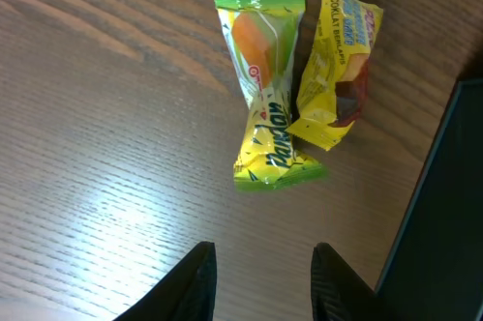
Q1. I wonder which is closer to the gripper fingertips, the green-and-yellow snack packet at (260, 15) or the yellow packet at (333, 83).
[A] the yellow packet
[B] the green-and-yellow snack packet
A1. A

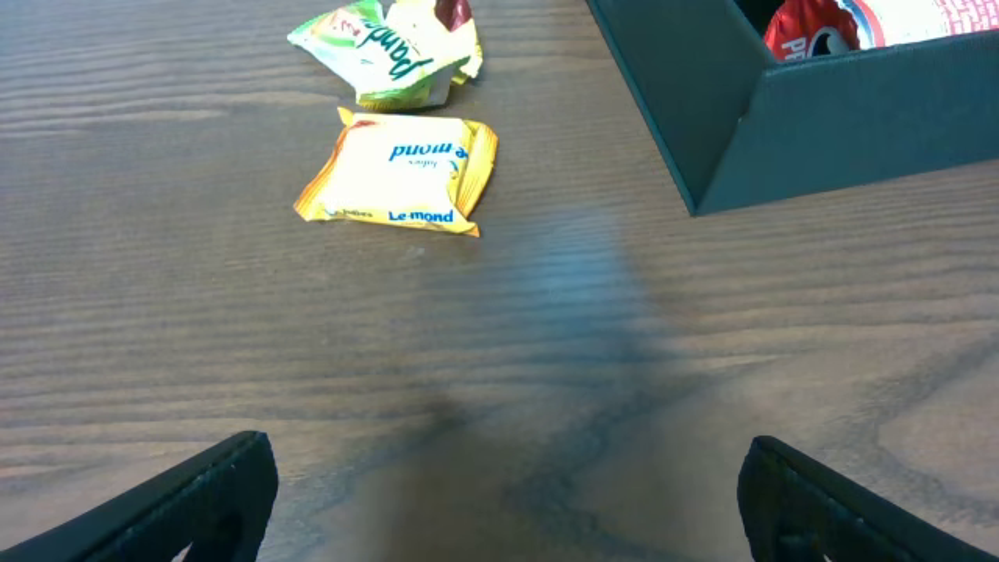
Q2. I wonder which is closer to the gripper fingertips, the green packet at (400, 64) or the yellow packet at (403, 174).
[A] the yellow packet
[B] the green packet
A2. A

